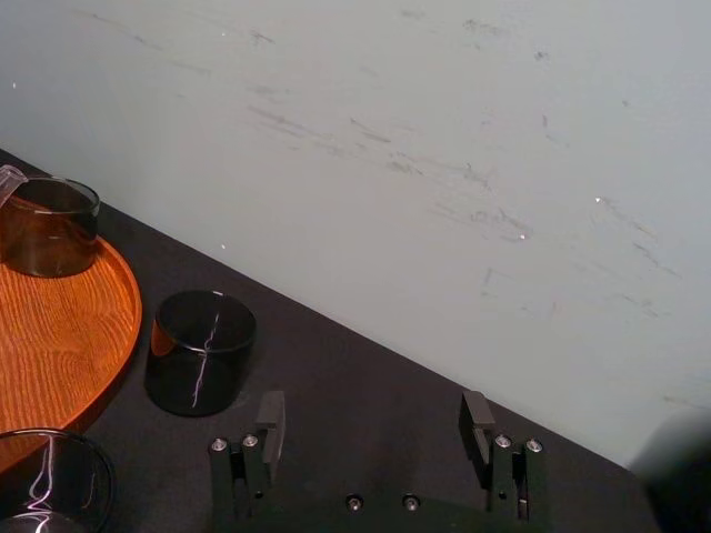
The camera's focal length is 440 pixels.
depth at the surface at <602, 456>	42 cm
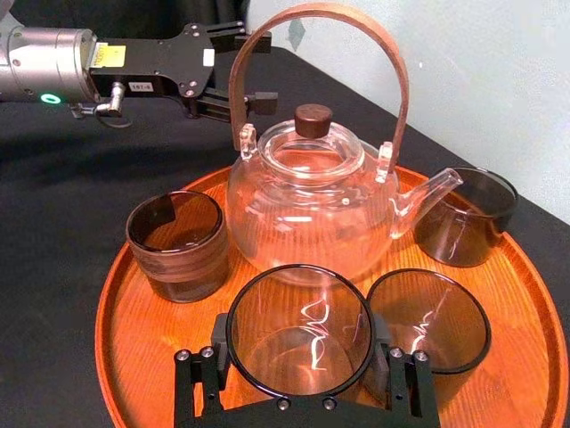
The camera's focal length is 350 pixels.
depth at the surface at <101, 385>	21 cm
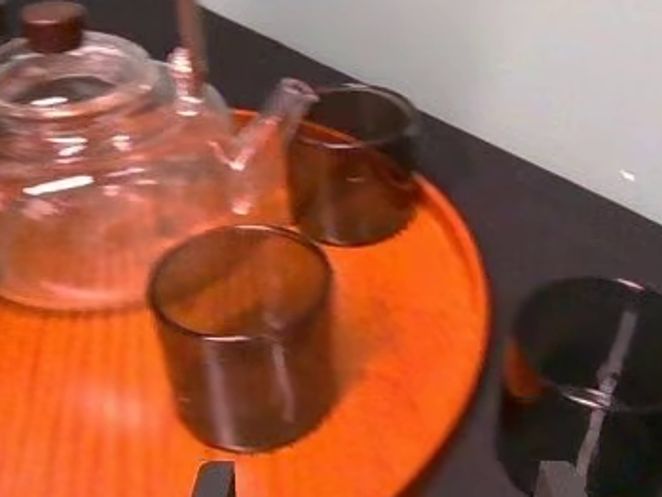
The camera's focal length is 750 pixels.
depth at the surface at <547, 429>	24 cm
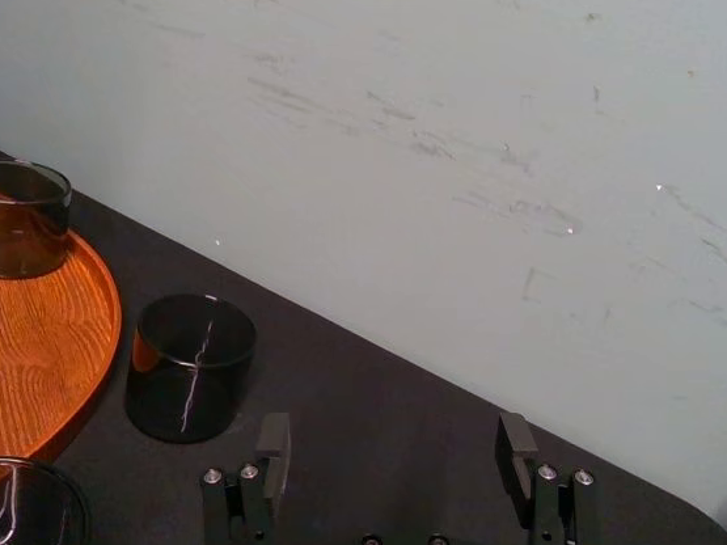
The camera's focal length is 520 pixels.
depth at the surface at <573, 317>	40 cm
